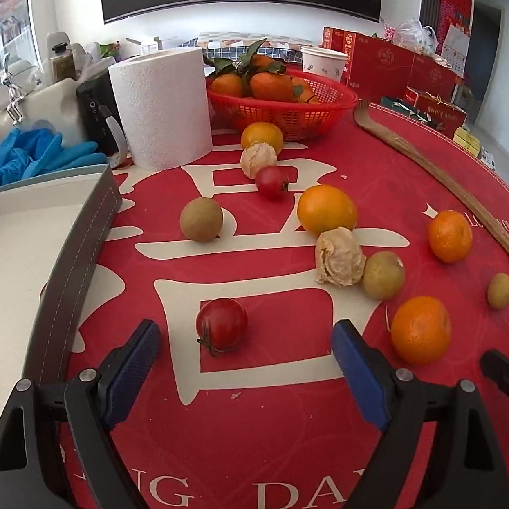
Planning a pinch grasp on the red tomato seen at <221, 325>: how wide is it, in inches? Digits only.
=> 0.9
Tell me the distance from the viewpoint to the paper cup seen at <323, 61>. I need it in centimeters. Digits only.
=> 26.0
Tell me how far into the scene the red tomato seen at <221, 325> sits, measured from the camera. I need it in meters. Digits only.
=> 0.102
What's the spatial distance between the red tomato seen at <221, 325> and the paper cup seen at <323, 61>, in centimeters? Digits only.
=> 36.1
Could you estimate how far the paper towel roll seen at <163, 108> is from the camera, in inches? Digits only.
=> 6.3
